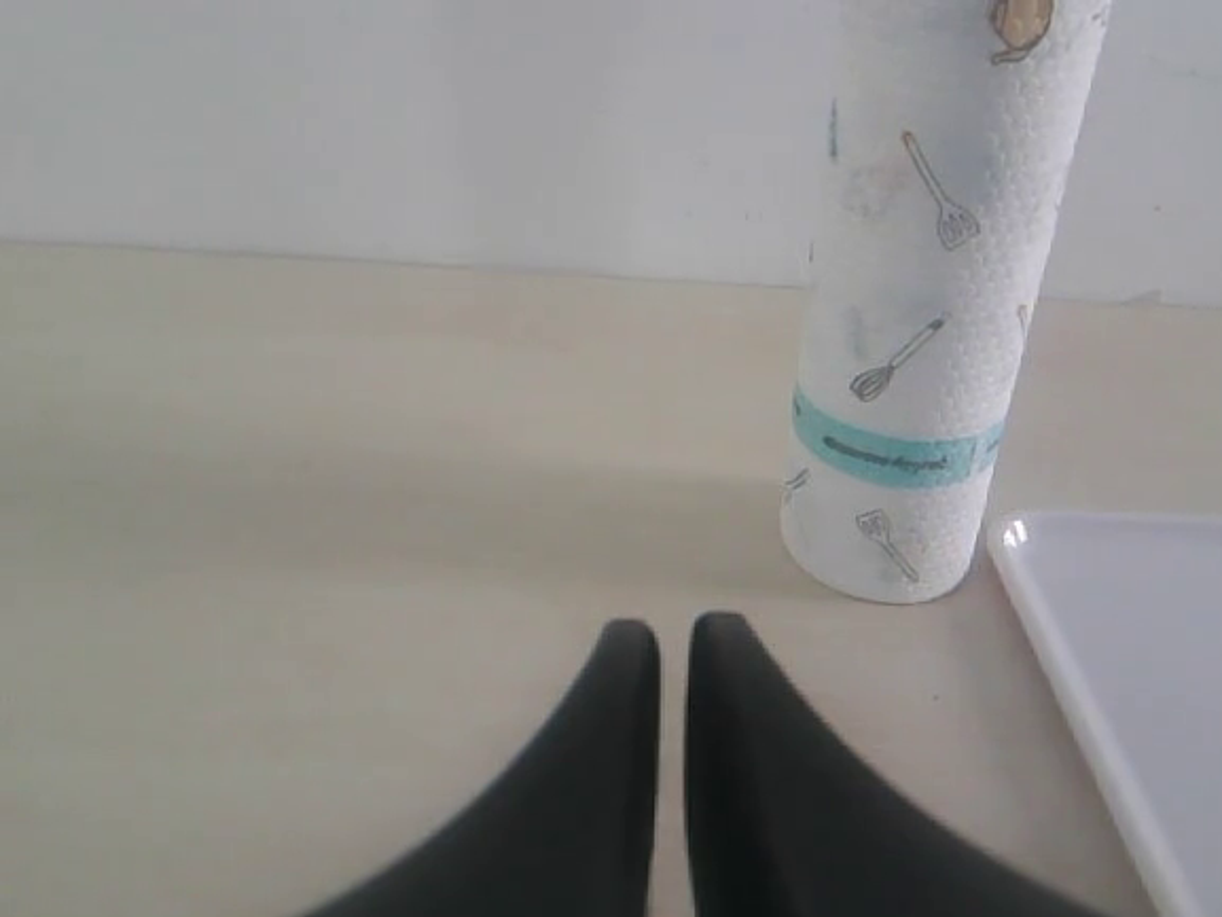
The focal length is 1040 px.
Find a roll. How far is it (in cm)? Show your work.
Location: (932, 316)
Edges: (813, 279), (1033, 306)
Size in the image = √((1033 - 813)² + (306 - 279)²) = 222 px
True size ≈ 7.6 cm
Depth = focal length × true size / size in the image = 1040 × 7.6 / 222 = 35.6 cm
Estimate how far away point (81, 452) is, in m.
0.48
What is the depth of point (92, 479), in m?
0.46
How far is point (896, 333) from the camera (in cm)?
35.8
